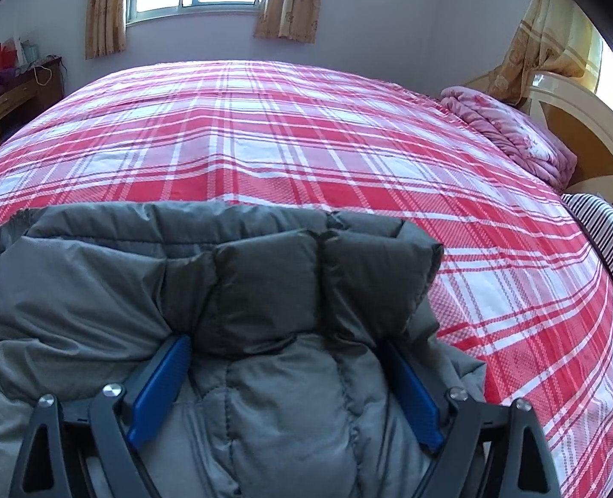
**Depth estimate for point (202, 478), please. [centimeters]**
5.7 centimeters.

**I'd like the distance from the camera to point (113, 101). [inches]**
13.5 inches.

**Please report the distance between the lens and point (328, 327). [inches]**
4.1 inches.

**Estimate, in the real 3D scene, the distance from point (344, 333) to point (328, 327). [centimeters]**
0.7 centimeters.

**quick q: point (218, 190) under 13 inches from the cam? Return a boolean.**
True

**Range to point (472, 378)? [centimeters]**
9.4 centimeters.

